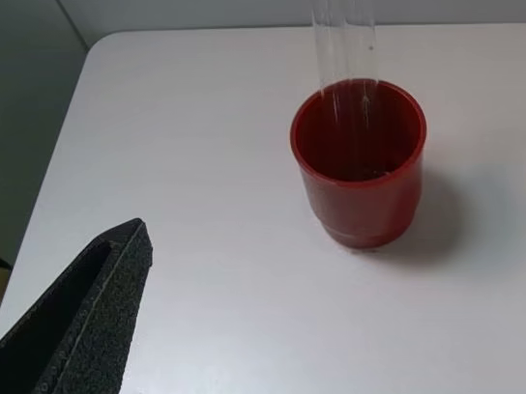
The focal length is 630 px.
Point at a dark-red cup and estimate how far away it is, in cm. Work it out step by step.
Position in the image: (359, 163)
Edge pixels: (358, 80), (358, 247)
Size in the image = 247 - 80 = 167 px
True size: about 11.0 cm
Distance from the camera = focal length * true size / size in the image = 630 * 11.0 / 167 = 41.5 cm
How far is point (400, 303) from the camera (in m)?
0.421
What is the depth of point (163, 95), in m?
0.529
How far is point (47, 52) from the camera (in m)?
0.603
